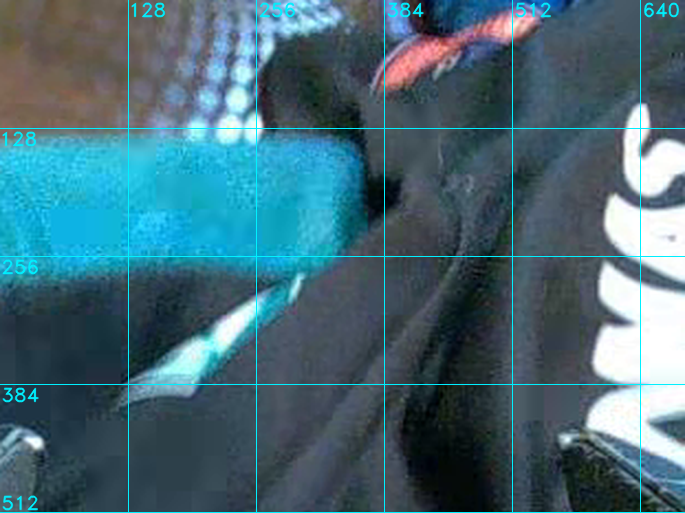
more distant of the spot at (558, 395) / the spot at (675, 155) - The spot at (675, 155).
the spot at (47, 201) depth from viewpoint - 16.3 cm.
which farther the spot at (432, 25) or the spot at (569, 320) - The spot at (432, 25).
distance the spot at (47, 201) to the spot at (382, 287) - 6.4 cm.
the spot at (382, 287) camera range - 16.7 cm.
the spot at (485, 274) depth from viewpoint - 17.8 cm.
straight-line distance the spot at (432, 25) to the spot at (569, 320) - 21.6 cm.
